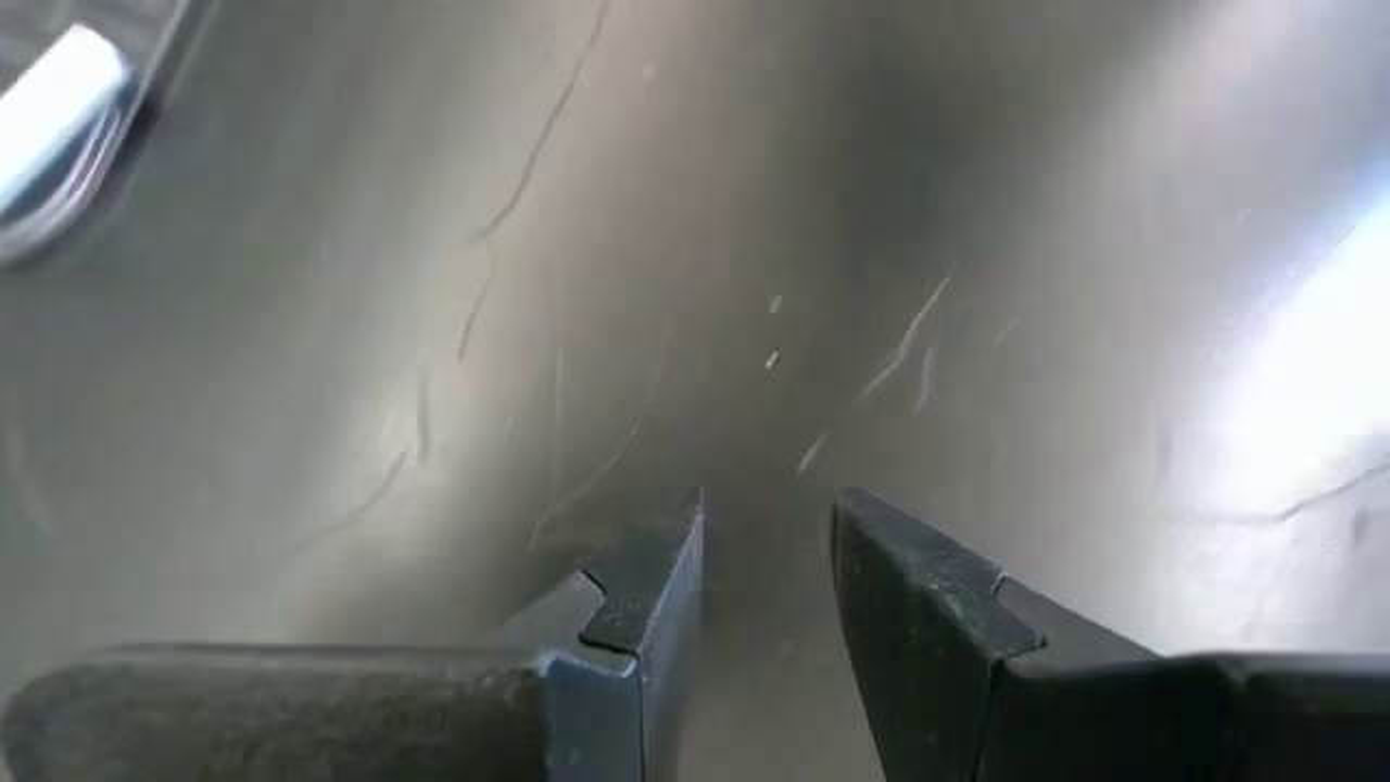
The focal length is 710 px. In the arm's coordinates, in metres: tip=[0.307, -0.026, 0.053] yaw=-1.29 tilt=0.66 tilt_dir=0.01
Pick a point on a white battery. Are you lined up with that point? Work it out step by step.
White battery: at (66, 90)
Going straight down, the gripper lands at: (705, 545)
Offset right in the picture ≈ -0.127 m
Offset up in the picture ≈ 0.080 m
Picture right, in the arm's axes = (cos(yaw), sin(yaw)) = (cos(-1.29), sin(-1.29)) = (0.277, -0.961)
Picture up, in the arm's axes = (-sin(yaw), cos(yaw)) = (0.961, 0.277)
Move = offset right × picture right + offset up × picture up = -0.127 × (0.277, -0.961) + 0.080 × (0.961, 0.277) = (0.042, 0.144) m
New position = tip + move = (0.307, -0.026) + (0.042, 0.144) = (0.349, 0.118) m
Length of the move = √(0.042² + 0.144²) = 0.150 m
Lined up (within 0.02 m)? 0.150 ≥ 0.02, so no
